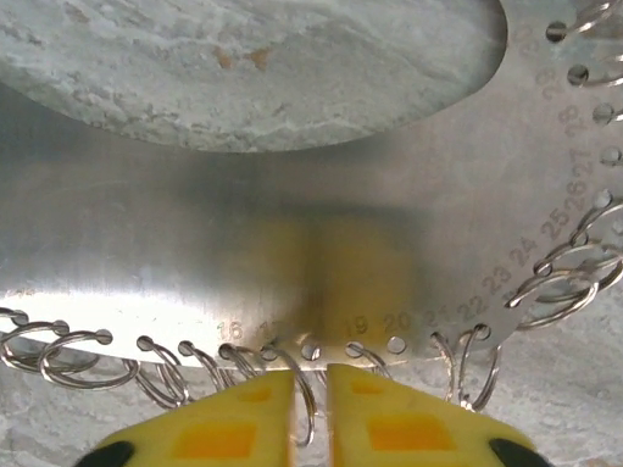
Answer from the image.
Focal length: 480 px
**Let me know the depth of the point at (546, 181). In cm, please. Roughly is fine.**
11

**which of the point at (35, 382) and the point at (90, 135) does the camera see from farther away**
point at (35, 382)

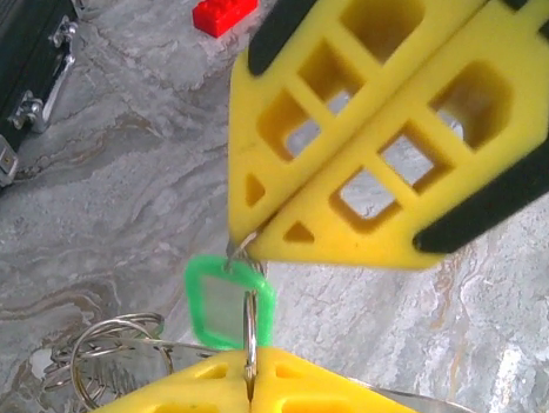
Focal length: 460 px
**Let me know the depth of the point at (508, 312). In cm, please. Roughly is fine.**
30

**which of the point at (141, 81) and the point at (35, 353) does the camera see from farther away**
point at (141, 81)

